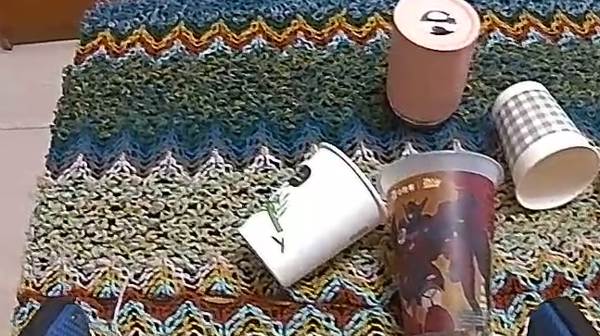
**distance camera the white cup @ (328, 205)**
0.369 metres.

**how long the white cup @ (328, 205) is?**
0.086 metres or so.

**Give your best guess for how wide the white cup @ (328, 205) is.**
That'd be about 0.058 metres.

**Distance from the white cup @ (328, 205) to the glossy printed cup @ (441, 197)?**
~0.073 metres

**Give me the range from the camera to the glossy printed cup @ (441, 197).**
0.352 metres from the camera.

